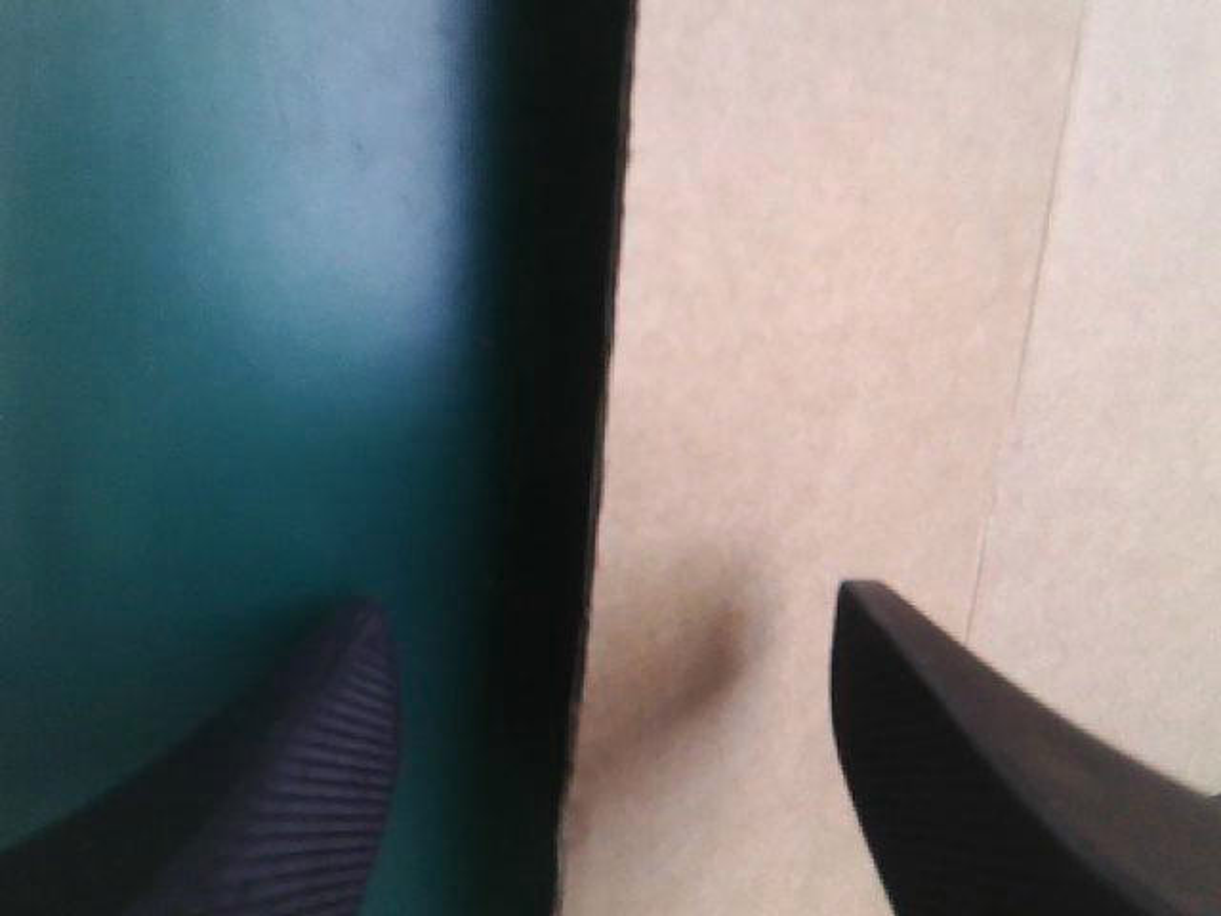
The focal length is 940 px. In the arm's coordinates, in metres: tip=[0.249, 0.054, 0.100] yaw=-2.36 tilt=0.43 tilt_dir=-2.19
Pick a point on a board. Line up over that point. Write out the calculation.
Board: pixel (821, 382)
Going straight down, the gripper lands at: (602, 643)
Error right in the picture ~ 0.039 m
Error up in the picture ~ 0.028 m
Picture right, in the arm's axes = (cos(yaw), sin(yaw)) = (cos(-2.36), sin(-2.36)) = (-0.710, -0.704)
Picture up, in the arm's axes = (-sin(yaw), cos(yaw)) = (0.704, -0.710)
Move = error right * picture right + error up * picture up = 0.039 * (-0.710, -0.704) + 0.028 * (0.704, -0.710) = (-0.008, -0.047) m
Goal = tip + move = (0.249, 0.054) + (-0.008, -0.047) = (0.241, 0.007) m
Distance to move = sqrt((-0.008)**2 + (-0.047)**2) = 0.048 m
Already lined up (within 0.02 m)? 0.048 >= 0.02, so no
